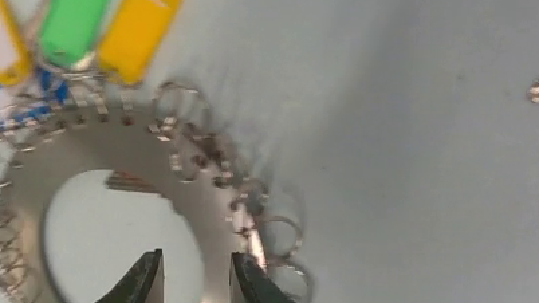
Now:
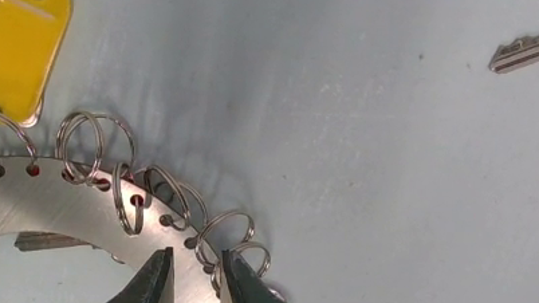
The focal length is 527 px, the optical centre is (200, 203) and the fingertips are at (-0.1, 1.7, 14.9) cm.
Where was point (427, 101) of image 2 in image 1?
[462, 119]
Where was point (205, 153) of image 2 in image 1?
[263, 134]
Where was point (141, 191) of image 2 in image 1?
[203, 153]
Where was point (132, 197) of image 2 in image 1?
[194, 157]
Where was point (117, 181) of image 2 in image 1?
[186, 140]
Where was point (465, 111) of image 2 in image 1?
[499, 134]
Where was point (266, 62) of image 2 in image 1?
[323, 65]
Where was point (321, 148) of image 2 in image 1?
[362, 147]
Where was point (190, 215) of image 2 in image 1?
[238, 182]
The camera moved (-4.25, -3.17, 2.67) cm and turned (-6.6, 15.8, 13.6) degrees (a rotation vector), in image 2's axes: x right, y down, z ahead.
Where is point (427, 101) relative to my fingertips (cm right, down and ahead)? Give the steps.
In image 1: (462, 119)
Lens distortion: small
Without the rotation = (462, 119) rotated by (6.6, -15.8, -13.6) degrees = (273, 26)
Shift in x = 273 - 427 = -154 px
Pixels from centre = 273 - 200 = 73 px
Depth = (focal length · move right - pixels from centre · move ahead) / shift = (527 · (-4.25) - 73 · 2.67) / (-154) = (-2239.75 - 194.91) / (-154) = -2434.66 / (-154) = 15.8 cm
Right of the camera = (x - centre x) · depth / focal length = (427 - 200) · 15.8 / 527 = 6.8 cm
Down from the camera = (y - centre y) · depth / focal length = (101 - 203) · 15.8 / 527 = -3.1 cm
Offset = (right, down, depth) - fingertips = (6.8, -3.1, 15.8) - (-0.1, 1.7, 14.9) = (6.9, -4.8, 0.9) cm
Would the fingertips close on that exact spot? no
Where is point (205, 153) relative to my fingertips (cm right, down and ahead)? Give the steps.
In image 1: (263, 134)
Lens distortion: small
Without the rotation = (263, 134) rotated by (6.6, -15.8, -13.6) degrees = (92, 74)
Shift in x = 92 - 205 = -113 px
Pixels from centre = 92 - 200 = -108 px
Depth = (focal length · move right - pixels from centre · move ahead) / shift = (527 · (-4.25) - (-108) · 2.67) / (-113) = (-2239.75 - (-288.36)) / (-113) = -1951.39 / (-113) = 17.3 cm
Right of the camera = (x - centre x) · depth / focal length = (205 - 200) · 17.3 / 527 = 0.2 cm
Down from the camera = (y - centre y) · depth / focal length = (153 - 203) · 17.3 / 527 = -1.6 cm
Offset = (right, down, depth) - fingertips = (0.2, -1.6, 17.3) - (-0.1, 1.7, 14.9) = (0.3, -3.3, 2.4) cm
Would the fingertips close on that exact spot? no
